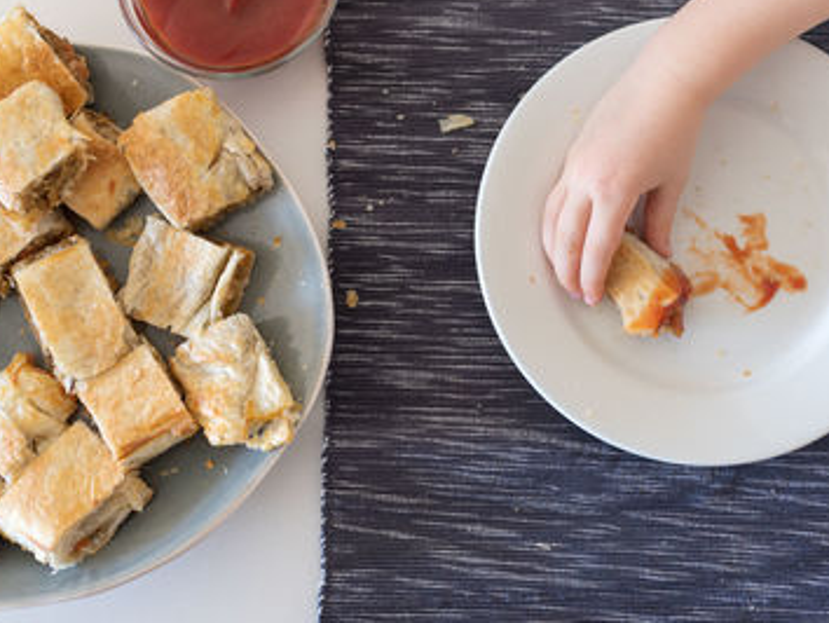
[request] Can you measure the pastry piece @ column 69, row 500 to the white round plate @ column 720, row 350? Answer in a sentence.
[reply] My estimate is 309 millimetres.
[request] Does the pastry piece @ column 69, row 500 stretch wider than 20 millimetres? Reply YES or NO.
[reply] YES.
